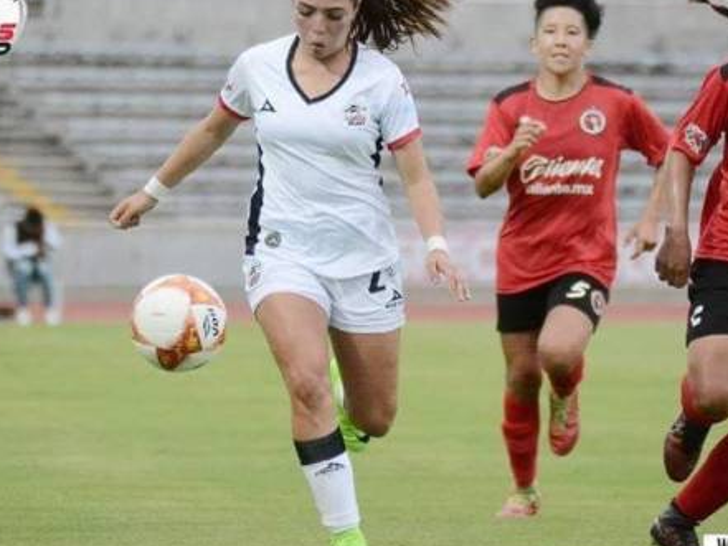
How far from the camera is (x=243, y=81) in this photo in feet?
53.8

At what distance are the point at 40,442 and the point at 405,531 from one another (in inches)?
321

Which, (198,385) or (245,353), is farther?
(245,353)

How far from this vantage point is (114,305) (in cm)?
5842

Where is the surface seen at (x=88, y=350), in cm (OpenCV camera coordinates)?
(-278, 78, 4295)

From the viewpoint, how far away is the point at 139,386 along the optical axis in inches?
1395

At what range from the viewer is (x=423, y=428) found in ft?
97.2

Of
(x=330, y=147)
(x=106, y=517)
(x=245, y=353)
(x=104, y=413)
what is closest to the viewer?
(x=330, y=147)

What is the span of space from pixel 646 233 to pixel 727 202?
290 centimetres

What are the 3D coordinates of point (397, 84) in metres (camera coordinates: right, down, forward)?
(0.13, -0.72, 16.19)

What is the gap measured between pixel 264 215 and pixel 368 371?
797 millimetres

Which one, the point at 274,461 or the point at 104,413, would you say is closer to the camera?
the point at 274,461

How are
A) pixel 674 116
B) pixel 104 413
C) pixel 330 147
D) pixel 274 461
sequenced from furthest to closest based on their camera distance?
pixel 674 116 > pixel 104 413 > pixel 274 461 > pixel 330 147

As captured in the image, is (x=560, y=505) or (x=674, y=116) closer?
(x=560, y=505)

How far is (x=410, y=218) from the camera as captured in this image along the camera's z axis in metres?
64.6

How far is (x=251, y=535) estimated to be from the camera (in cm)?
1892

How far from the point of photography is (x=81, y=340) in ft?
150

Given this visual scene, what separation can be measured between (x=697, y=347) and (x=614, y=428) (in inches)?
521

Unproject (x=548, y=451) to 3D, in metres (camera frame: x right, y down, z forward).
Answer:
(1.18, 1.14, 27.19)

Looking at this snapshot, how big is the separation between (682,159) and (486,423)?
13.7 meters

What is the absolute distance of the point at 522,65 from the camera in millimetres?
70216

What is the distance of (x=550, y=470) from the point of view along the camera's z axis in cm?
2521

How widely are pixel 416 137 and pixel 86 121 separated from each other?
170 ft
